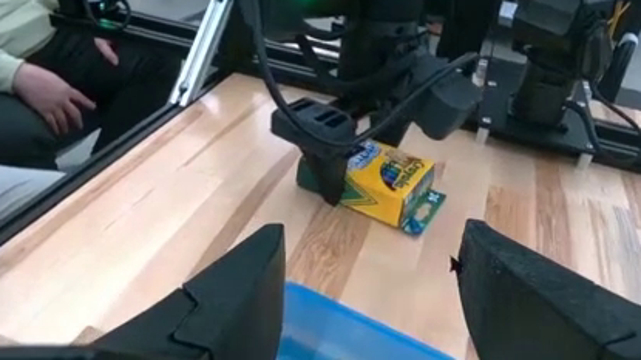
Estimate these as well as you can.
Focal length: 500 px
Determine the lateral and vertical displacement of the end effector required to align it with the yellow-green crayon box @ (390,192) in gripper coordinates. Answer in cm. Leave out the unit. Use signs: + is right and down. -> (4.3, 10.6)
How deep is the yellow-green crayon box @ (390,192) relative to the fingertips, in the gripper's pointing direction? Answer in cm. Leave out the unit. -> 26.7
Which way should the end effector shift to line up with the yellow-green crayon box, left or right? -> right
